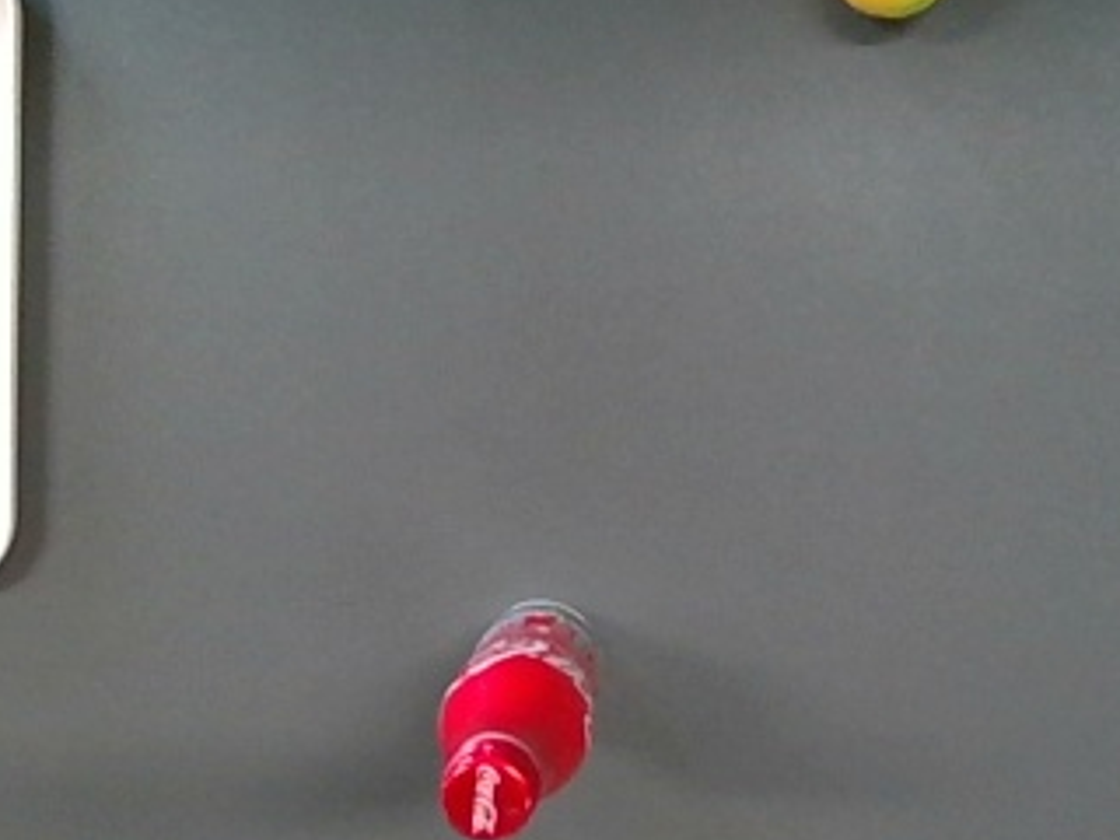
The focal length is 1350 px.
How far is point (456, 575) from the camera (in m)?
0.56
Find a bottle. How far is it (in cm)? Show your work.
Position in the image: (516, 705)
Edges: (438, 715), (588, 729)
Size in pixels = sqrt((588 - 438)^2 + (729 - 715)^2) = 151 px
Physical size: about 4.9 cm
Depth = focal length * physical size / size in pixels = 1350 * 4.9 / 151 = 43.8 cm
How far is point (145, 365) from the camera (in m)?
0.55
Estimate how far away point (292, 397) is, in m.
0.55
